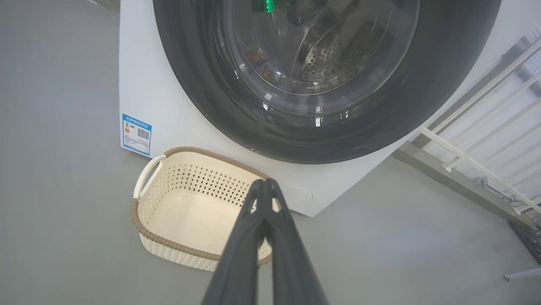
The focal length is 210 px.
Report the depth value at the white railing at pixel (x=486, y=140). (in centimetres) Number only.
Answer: 129.9
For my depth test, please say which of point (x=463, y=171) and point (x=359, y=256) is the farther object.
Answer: point (x=463, y=171)
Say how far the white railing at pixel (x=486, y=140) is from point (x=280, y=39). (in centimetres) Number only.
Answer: 169.6
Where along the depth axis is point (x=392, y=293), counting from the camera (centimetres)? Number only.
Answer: 59.4
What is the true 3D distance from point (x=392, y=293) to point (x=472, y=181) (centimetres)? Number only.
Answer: 145.9
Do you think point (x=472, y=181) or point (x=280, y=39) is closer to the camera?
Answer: point (x=280, y=39)
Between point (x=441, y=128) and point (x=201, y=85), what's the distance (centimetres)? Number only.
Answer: 158.3
